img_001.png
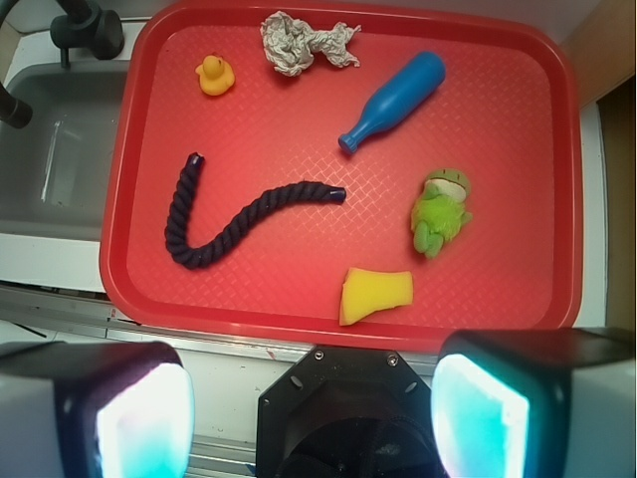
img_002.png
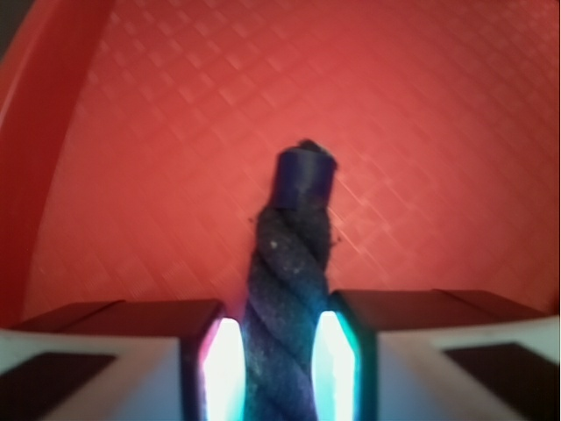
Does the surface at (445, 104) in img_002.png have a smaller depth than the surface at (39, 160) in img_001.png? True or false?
True
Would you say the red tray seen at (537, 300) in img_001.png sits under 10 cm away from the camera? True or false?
False
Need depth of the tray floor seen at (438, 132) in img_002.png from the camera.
7.8 cm
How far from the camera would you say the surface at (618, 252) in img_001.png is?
27.4 cm
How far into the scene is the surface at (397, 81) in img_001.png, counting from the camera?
27.9 cm
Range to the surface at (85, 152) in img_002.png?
8.0 cm
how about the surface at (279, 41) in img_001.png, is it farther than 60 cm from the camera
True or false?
False
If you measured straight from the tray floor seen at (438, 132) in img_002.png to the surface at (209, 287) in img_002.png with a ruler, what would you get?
7.5 cm
